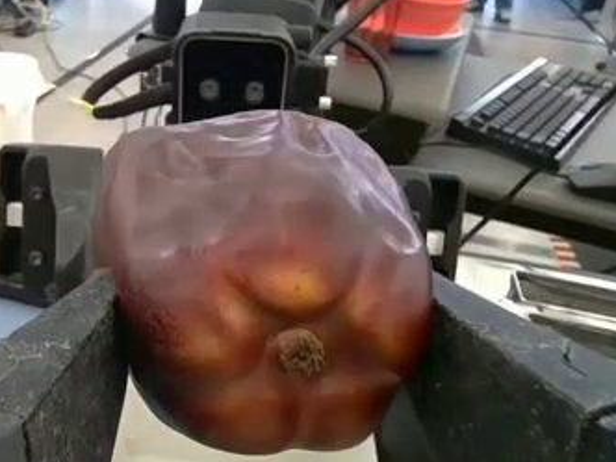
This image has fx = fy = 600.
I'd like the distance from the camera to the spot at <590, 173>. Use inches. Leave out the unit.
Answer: 31.1
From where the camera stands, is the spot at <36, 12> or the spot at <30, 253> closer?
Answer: spot at <30, 253>
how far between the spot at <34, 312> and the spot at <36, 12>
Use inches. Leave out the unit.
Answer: 157.8
